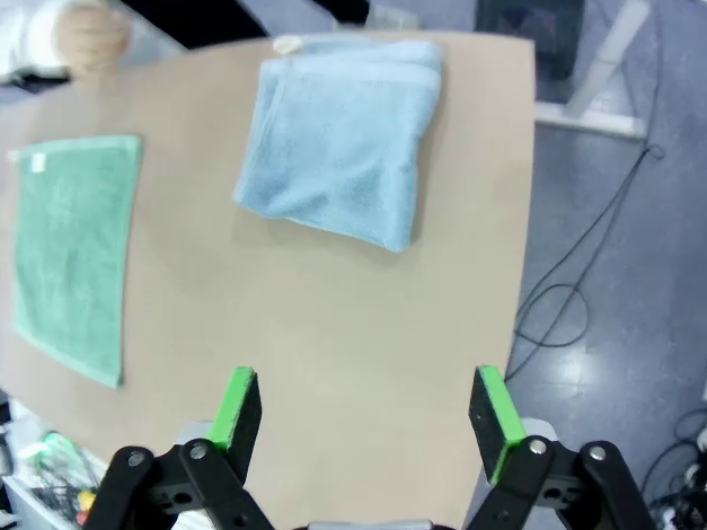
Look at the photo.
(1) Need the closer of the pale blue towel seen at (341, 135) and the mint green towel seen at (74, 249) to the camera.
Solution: The pale blue towel.
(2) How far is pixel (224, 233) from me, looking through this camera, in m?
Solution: 0.423 metres.
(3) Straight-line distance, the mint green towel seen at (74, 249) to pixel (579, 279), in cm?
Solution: 125.9 centimetres.
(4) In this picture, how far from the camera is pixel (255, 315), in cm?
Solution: 41.5 centimetres.
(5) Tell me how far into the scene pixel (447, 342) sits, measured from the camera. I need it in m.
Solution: 0.360 metres.
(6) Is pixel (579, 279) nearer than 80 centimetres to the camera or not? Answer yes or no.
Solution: No.
